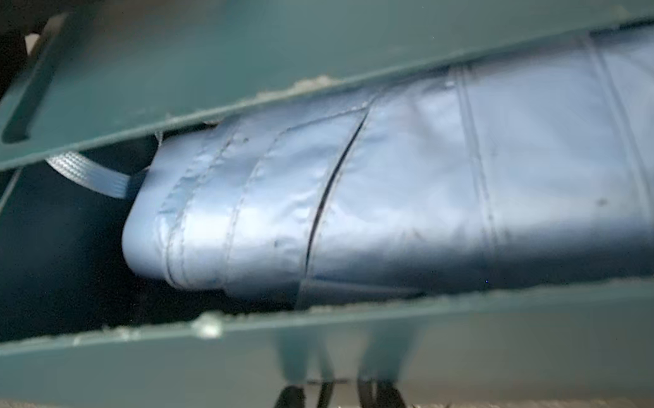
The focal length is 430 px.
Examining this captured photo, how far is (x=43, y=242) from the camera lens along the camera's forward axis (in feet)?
0.414

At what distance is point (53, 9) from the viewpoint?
0.307ft

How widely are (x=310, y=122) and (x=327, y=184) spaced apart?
1.8 cm

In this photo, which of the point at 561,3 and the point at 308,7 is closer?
the point at 561,3

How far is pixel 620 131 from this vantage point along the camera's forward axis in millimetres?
74

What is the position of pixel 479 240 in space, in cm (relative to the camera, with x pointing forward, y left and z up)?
(7.6, -2.8, -0.6)

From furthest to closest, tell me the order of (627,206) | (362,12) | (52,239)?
(52,239) → (362,12) → (627,206)

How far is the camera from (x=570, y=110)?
7.8 cm

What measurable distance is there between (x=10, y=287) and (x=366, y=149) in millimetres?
101

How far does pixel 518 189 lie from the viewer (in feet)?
0.248

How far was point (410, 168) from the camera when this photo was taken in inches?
3.34

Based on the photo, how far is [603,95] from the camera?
0.253 ft

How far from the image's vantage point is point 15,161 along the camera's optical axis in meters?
0.110

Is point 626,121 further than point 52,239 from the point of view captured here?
No

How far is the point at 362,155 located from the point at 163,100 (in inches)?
1.98

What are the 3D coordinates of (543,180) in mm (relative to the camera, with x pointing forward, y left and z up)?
(75, -39, 4)

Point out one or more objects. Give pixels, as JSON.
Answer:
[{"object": "drawer", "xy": [615, 342]}]

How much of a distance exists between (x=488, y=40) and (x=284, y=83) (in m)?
0.042
